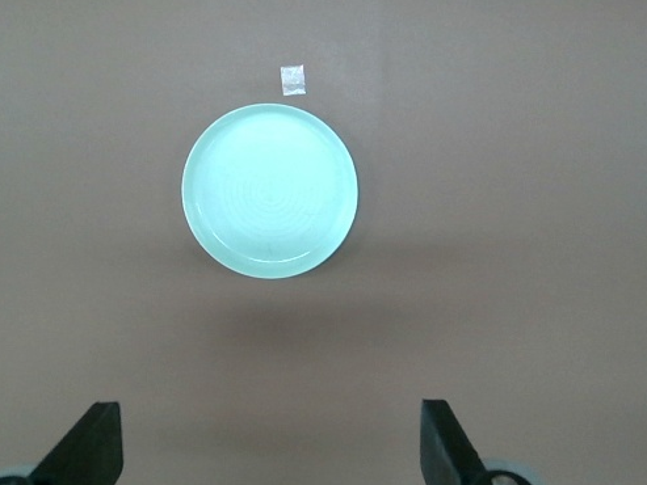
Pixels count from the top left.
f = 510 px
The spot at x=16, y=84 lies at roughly fifty-one centimetres from the camera.
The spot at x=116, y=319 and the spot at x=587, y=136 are fifty-five centimetres apart.
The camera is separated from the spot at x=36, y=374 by fifty-nine centimetres.
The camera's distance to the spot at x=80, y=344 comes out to fifty-eight centimetres.
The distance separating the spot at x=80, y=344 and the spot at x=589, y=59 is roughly sixty-three centimetres.
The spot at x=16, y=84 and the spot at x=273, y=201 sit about thirty centimetres from each other.
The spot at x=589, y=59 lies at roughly fifty-two centimetres from the camera.
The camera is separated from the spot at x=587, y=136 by fifty-four centimetres.
